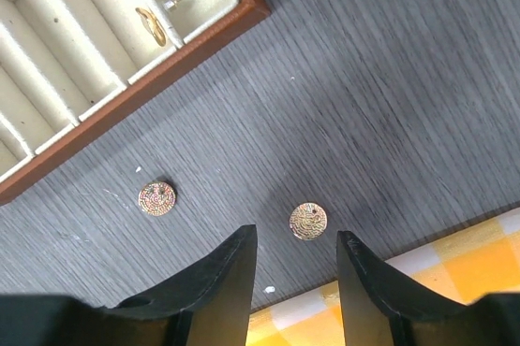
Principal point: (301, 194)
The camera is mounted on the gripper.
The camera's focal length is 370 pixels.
Operator: Hey, could you tell me where the round gold stud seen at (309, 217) sits relative to the gripper camera? Give me x, y, z in m, with the axes defined as x right, y down, z forward.
Robot: 0.004, 0.010, 0.156
